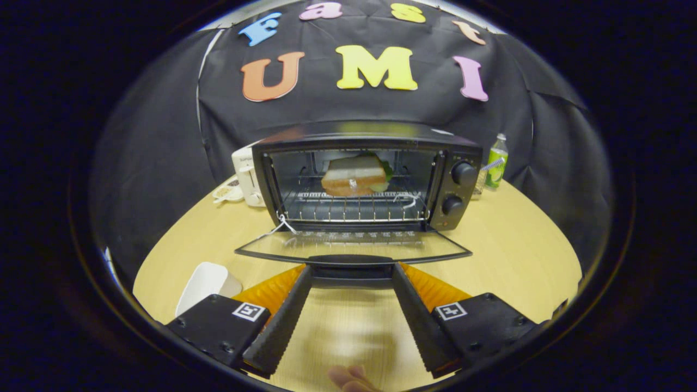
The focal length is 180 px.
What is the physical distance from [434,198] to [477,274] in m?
0.167

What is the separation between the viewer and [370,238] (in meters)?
0.301

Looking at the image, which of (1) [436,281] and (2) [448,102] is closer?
(1) [436,281]

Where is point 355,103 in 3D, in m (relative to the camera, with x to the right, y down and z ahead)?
(0.010, -0.461, 0.643)

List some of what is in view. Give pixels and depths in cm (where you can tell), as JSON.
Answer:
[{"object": "black toaster oven", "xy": [456, 189], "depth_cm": 24.2}, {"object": "green bottle", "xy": [496, 161]}, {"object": "white container", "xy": [206, 283]}, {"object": "white appliance", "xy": [248, 177], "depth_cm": 33.7}]

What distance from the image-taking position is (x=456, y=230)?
11.97 inches

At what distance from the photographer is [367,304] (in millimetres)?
187

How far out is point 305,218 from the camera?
311mm

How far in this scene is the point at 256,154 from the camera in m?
0.222

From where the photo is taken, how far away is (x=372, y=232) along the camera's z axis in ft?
1.004

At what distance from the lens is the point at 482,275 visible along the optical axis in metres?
0.197

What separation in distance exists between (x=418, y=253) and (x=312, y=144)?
0.249m

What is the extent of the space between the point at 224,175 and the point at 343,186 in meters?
0.793

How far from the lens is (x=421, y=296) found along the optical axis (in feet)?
0.287

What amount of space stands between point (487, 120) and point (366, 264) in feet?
3.111

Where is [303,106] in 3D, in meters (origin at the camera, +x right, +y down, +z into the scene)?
(-0.218, -0.455, 0.635)

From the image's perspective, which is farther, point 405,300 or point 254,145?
point 254,145

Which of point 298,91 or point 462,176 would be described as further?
point 298,91
